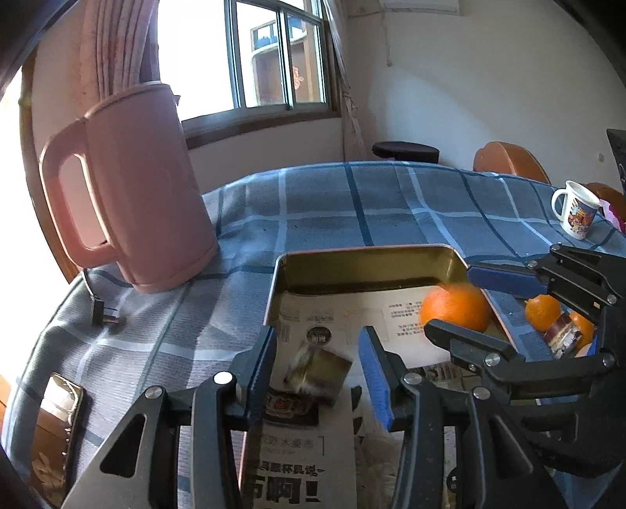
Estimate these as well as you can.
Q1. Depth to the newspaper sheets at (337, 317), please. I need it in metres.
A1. 0.190m from the camera.

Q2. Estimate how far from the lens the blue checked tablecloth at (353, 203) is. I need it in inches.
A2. Roughly 12.6in from the viewpoint.

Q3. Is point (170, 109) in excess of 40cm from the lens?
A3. No.

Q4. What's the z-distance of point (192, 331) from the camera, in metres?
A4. Looks like 0.185m.

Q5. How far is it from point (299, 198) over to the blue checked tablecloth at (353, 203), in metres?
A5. roughly 0.076m

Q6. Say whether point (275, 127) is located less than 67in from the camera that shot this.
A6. Yes.

